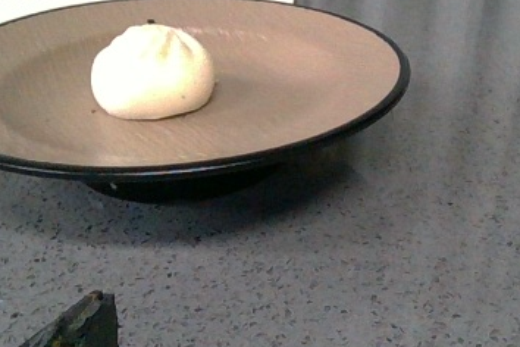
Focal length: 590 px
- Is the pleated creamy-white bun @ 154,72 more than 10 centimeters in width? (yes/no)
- No.
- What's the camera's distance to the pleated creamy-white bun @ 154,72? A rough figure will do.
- Estimated at 27 centimeters.
